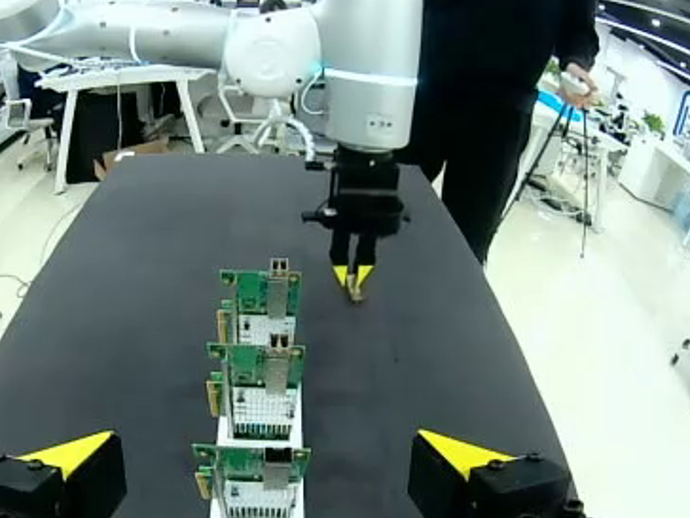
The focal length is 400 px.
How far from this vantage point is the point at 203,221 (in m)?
0.615

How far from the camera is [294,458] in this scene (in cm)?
20.3

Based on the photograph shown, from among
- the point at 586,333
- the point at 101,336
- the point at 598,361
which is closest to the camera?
the point at 101,336

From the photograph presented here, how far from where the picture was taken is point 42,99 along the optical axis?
2101 mm

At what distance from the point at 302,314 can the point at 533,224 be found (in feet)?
8.131

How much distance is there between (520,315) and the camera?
176.5cm

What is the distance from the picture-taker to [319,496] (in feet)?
0.999

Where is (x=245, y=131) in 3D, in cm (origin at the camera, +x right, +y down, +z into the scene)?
(-66.0, -89.2, 262.5)

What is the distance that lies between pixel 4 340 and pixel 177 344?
0.246 meters

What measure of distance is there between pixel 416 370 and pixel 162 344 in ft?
0.949

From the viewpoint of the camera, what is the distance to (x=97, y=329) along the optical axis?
0.412 metres

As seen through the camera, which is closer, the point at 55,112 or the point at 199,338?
the point at 199,338

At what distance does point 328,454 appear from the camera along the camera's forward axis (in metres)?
0.339

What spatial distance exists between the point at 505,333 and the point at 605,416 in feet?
4.452

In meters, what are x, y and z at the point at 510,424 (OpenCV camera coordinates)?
(0.188, 0.173, 0.387)

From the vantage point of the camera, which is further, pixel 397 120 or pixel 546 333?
pixel 546 333

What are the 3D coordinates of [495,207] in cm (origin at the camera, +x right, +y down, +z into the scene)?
(44.5, -15.6, 111.8)

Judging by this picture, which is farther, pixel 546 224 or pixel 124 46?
pixel 546 224

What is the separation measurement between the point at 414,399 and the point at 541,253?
218.0 cm

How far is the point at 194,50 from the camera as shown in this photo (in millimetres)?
353

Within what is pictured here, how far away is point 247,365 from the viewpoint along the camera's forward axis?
26.4 centimetres

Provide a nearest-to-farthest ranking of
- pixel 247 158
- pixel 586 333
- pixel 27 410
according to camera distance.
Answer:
1. pixel 27 410
2. pixel 247 158
3. pixel 586 333

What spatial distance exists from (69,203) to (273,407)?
237.1 cm
